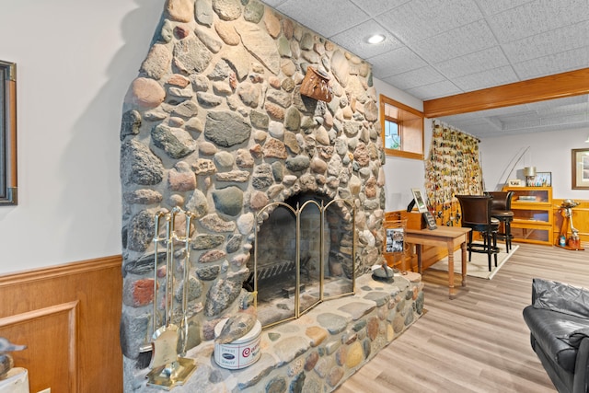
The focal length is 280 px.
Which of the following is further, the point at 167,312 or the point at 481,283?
the point at 481,283

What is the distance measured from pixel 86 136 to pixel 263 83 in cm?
103

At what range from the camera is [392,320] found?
2.34 meters

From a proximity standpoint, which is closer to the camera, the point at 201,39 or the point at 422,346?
the point at 201,39

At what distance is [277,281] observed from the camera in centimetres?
228

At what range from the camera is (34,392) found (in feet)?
3.89

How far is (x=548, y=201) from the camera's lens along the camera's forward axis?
578 cm

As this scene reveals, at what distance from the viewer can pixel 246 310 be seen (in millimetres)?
1636

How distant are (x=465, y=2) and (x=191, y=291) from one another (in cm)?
248

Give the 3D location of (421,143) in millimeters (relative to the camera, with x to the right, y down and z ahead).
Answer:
(1827, -771, 4109)

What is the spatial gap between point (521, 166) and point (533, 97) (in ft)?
12.9

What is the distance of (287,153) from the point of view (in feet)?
6.51

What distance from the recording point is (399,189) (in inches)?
143

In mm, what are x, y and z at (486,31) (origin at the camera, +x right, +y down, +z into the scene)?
(1517, -1302, 2250)

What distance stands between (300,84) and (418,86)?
2110mm

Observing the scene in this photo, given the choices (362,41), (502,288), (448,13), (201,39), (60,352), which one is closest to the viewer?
(60,352)

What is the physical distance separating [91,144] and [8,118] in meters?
0.28

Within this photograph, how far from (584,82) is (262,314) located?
3955 mm

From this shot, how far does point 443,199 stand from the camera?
189 inches

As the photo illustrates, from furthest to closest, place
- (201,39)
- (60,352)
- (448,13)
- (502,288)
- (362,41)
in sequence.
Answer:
(502,288)
(362,41)
(448,13)
(201,39)
(60,352)

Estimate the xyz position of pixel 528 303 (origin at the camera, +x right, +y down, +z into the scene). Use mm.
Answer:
(2455, 1119, 2984)

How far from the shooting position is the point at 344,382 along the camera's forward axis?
72.4 inches
